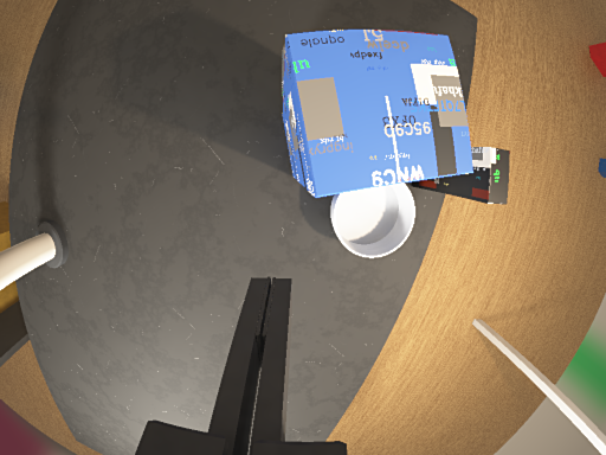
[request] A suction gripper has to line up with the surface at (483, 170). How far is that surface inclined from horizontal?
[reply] 89°
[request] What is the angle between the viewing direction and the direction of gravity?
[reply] 14°
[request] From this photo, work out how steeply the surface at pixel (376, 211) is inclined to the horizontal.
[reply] 0°
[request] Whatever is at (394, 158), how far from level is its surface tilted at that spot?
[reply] 0°
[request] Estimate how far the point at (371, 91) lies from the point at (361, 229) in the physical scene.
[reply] 27.0 cm
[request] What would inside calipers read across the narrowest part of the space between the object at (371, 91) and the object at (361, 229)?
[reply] 0.7 cm
